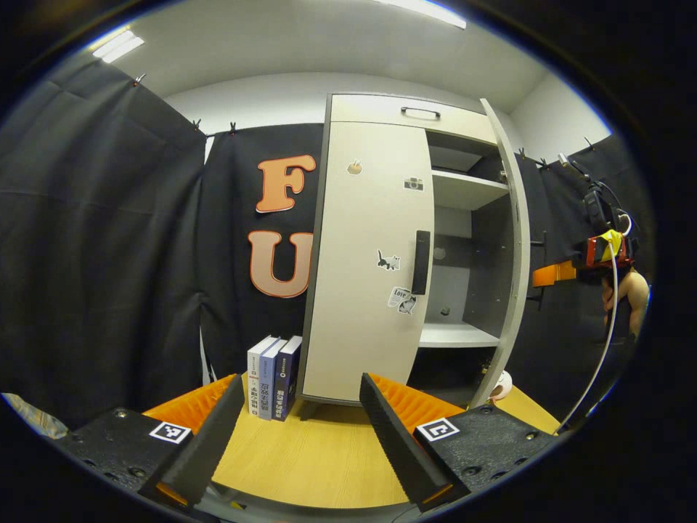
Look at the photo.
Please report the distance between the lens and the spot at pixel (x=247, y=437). Its depth is about 396 millimeters.
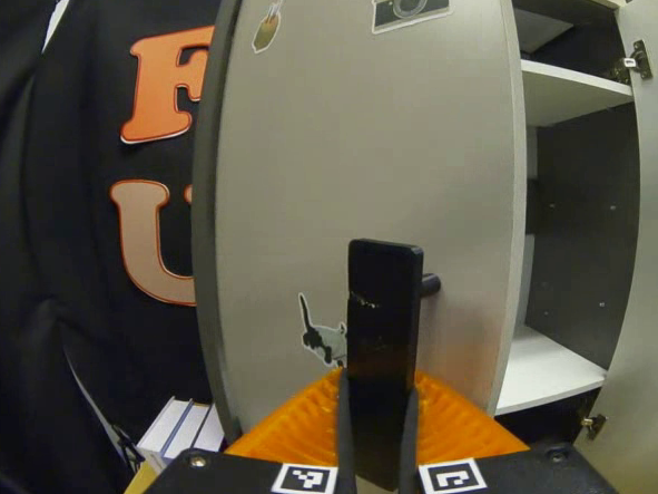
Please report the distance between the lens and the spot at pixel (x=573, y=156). Its depth is about 482 millimeters.
